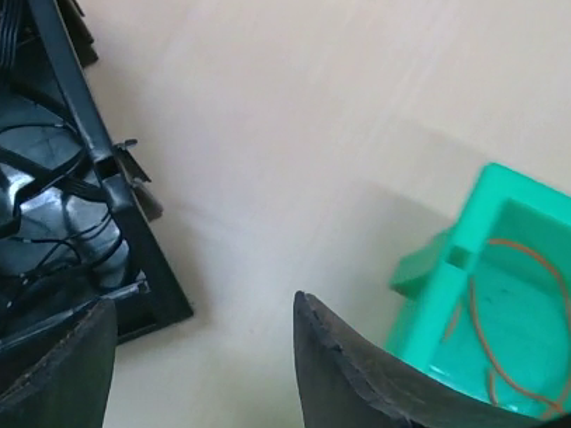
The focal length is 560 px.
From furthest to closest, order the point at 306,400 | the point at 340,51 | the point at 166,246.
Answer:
the point at 340,51 > the point at 166,246 > the point at 306,400

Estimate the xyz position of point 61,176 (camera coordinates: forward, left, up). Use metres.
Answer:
(0.257, 0.108, 0.018)

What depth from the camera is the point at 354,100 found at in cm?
28.2

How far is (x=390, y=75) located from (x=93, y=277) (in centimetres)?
17.6

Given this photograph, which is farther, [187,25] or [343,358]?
[187,25]

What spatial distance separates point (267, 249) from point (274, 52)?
10.1cm

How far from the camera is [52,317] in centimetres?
24.5

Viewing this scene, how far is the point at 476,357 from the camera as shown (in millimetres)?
255

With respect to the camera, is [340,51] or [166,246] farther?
[340,51]

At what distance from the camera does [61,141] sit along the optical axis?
10.66 inches

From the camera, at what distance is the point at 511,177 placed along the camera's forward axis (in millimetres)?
193

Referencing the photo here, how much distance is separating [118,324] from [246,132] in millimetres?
114

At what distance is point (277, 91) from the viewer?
282 mm

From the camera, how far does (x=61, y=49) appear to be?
0.653 ft

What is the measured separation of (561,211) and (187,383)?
16.8 cm

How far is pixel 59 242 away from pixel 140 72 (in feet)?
0.316

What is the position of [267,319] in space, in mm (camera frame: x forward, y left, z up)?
(258, 9, -49)

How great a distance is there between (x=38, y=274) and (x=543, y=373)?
23.6 cm

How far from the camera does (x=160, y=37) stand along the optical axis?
28.7 cm

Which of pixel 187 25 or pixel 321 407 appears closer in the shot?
pixel 321 407

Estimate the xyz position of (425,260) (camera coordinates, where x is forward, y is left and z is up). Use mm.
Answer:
(225, -54, -18)

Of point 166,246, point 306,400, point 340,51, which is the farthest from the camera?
point 340,51

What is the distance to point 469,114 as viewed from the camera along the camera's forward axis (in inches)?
11.08
